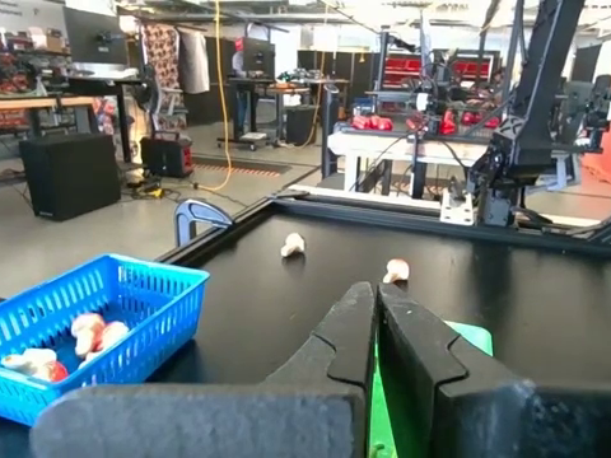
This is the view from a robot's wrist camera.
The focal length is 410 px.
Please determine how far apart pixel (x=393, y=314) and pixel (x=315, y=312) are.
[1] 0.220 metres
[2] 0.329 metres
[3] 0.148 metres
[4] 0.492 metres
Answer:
[2]
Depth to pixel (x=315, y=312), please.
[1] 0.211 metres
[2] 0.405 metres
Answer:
[2]
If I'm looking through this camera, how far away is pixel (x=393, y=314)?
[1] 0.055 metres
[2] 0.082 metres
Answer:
[2]
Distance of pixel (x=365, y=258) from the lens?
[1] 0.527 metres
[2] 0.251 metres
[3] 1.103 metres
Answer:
[1]
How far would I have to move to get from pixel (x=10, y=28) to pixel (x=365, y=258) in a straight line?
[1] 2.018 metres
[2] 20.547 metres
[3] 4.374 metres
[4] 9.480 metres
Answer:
[3]
